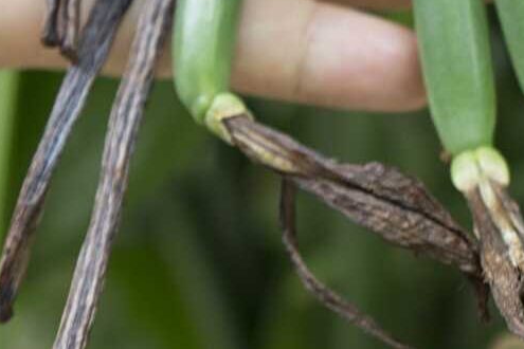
[INFO] depth order the point at (x=31, y=83) vs the point at (x=473, y=130) - farther: point at (x=31, y=83)
[INFO] the dried brown vanilla bean seen at (x=156, y=21) depth (from camera) (cm): 36.3
[INFO] spatial distance the dried brown stem seen at (x=362, y=205) to the dried brown vanilla bean seen at (x=156, y=21) (cm): 5.4
[INFO] the dried brown stem seen at (x=362, y=205) depth value (cm): 33.6
[INFO] the point at (x=345, y=36) range from camera (cm): 38.5
[INFO] the point at (x=69, y=4) depth (from camera) (cm): 37.2
[INFO] direct distance the point at (x=473, y=130)–the point at (x=69, y=4) (cm): 8.1
[INFO] distance the point at (x=31, y=83) to the point at (x=345, y=36) (cm): 8.1
